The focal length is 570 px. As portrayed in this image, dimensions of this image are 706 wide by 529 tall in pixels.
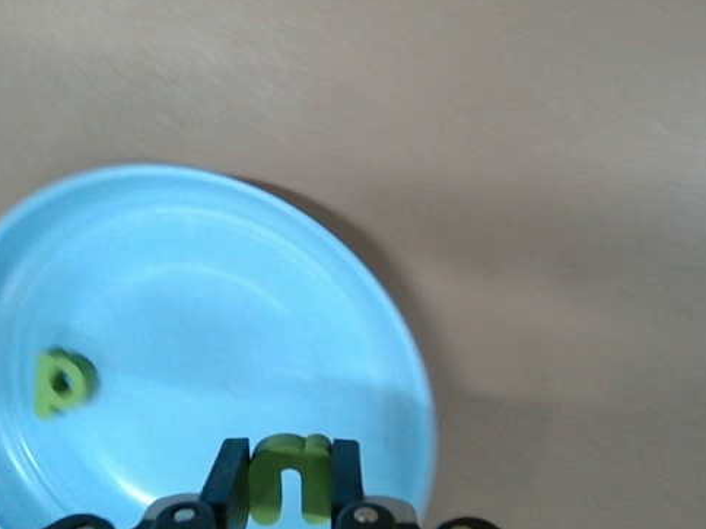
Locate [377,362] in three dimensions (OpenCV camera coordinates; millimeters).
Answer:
(9, 37, 213)

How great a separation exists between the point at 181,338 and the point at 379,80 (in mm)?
127

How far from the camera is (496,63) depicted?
0.657 feet

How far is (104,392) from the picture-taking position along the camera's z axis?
0.774 ft

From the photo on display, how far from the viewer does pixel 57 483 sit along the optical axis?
0.802ft

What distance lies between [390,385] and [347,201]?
0.07m

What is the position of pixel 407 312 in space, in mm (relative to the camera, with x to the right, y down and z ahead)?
(21, 19, 221)

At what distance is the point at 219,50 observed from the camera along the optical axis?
0.682 feet

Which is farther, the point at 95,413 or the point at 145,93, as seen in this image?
the point at 95,413

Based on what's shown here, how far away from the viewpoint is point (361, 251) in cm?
21.8

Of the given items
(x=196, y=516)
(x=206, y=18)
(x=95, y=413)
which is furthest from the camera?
(x=95, y=413)

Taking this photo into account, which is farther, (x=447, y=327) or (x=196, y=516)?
(x=447, y=327)

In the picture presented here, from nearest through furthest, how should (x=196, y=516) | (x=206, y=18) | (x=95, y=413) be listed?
(x=196, y=516) < (x=206, y=18) < (x=95, y=413)

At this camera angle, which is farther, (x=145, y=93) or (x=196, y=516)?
(x=145, y=93)

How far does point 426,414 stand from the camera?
19.7 centimetres

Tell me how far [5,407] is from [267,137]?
16.4 centimetres

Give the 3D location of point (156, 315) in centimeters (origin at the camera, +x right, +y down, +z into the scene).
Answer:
(-8.0, 2.1, 22.6)

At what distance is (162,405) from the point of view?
0.769 ft

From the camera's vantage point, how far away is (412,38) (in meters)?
0.20

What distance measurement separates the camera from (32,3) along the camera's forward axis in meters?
0.21

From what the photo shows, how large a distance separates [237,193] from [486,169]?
0.294ft

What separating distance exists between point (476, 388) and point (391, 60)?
12.8cm

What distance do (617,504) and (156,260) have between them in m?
0.21
